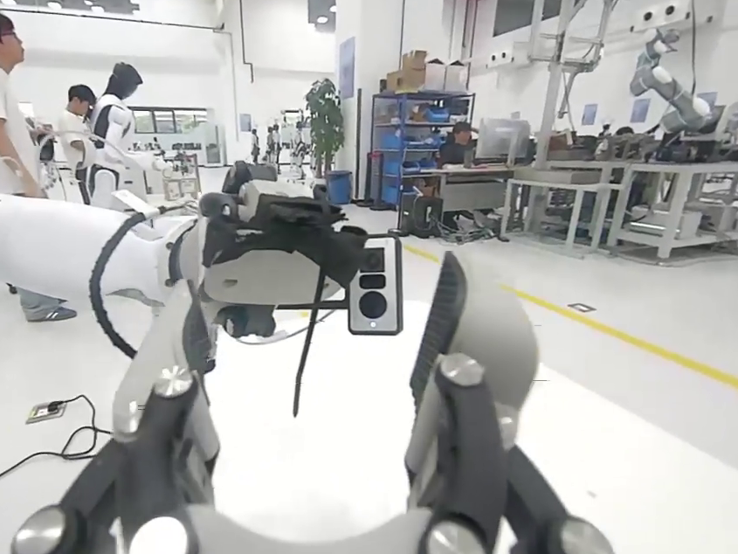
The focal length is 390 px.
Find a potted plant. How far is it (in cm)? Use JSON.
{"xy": [326, 119], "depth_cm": 557.8}
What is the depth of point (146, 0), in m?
6.136
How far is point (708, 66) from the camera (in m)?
4.275
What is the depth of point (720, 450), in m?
1.358
